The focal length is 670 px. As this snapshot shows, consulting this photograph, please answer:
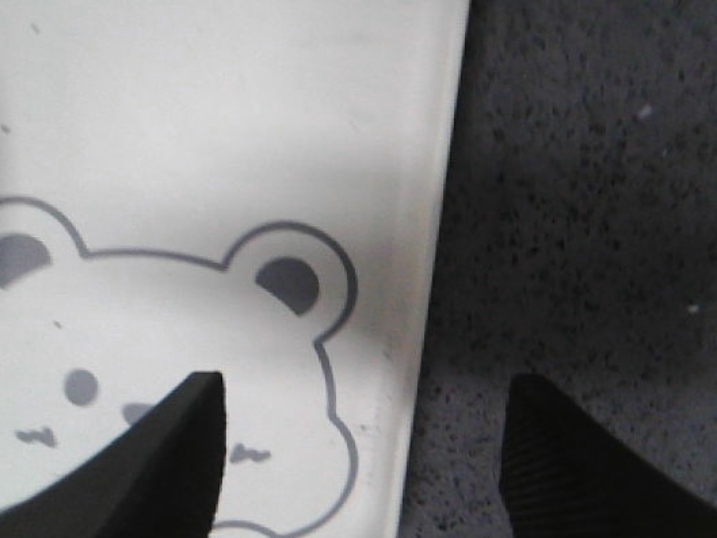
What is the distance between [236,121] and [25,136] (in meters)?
0.05

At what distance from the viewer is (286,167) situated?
0.17 metres

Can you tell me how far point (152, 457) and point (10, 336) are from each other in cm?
11.7

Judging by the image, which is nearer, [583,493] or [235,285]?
[583,493]

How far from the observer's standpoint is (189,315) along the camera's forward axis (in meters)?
0.18

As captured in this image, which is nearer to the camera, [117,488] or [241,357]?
[117,488]

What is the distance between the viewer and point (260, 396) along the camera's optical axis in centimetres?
18.4

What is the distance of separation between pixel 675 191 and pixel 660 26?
4.0 cm

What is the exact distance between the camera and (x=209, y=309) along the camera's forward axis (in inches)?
7.08

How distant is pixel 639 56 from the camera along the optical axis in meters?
0.16

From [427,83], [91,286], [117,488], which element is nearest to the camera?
[117,488]

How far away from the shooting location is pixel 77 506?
2.99 inches

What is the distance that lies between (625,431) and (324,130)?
114 millimetres

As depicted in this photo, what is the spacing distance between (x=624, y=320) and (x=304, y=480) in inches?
3.80

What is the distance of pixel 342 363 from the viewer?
7.12 inches

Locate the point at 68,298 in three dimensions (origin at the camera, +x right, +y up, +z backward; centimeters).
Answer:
(-7.7, -0.8, -18.0)

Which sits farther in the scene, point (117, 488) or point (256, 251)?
point (256, 251)

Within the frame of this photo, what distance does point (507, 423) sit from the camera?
0.395 feet

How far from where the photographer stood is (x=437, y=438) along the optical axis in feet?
0.62

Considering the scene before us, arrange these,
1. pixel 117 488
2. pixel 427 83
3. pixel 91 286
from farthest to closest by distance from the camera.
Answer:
pixel 91 286, pixel 427 83, pixel 117 488

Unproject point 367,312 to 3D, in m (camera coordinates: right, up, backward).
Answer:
(0.002, -0.011, -0.177)

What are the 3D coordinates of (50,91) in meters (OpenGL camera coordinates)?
(-0.076, 0.044, -0.169)

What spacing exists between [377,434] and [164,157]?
0.09 metres
